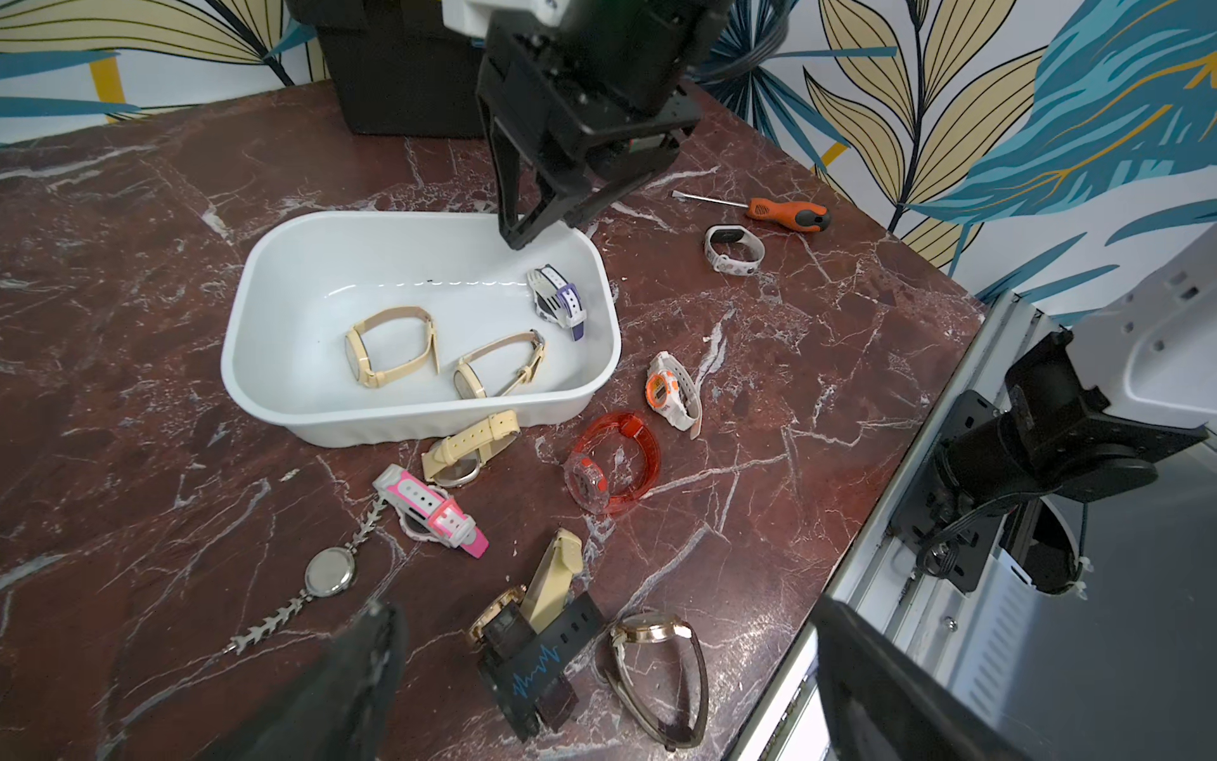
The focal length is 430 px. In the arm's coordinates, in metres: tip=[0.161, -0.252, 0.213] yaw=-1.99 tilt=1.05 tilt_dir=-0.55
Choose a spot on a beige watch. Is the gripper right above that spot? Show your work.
Beige watch: at (374, 378)
Where the gripper would land: (542, 648)
Error right in the picture ≈ -0.131 m
Error up in the picture ≈ 0.159 m
Picture right, in the arm's axes = (cos(yaw), sin(yaw)) = (cos(-1.99), sin(-1.99)) = (-0.407, -0.913)
Picture up, in the arm's axes = (-sin(yaw), cos(yaw)) = (0.913, -0.407)
Move = error right · picture right + error up · picture up = -0.131 · (-0.407, -0.913) + 0.159 · (0.913, -0.407) = (0.198, 0.055) m
New position = tip + move = (0.161, -0.252) + (0.198, 0.055) = (0.359, -0.197) m
Distance to move = √(0.198² + 0.055²) = 0.205 m
Lined up (within 0.02 m)? 0.205 ≥ 0.02, so no
